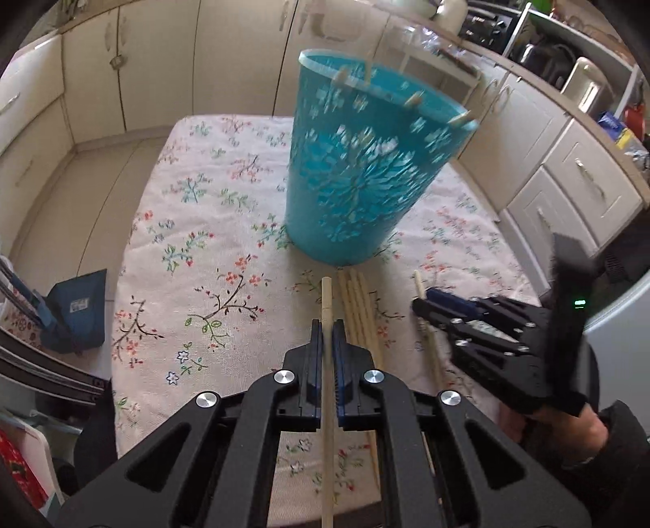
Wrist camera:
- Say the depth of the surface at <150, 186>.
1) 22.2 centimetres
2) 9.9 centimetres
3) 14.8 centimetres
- 1) 22.2 centimetres
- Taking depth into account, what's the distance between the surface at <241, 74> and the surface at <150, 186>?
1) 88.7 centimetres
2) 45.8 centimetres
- 1) 88.7 centimetres
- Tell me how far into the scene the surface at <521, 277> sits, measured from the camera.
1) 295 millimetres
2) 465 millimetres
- 1) 295 millimetres
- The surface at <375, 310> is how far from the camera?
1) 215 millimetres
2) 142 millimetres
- 1) 215 millimetres
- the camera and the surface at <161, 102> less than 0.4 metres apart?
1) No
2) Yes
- 1) No
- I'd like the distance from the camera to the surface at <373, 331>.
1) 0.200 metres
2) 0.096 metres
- 1) 0.200 metres
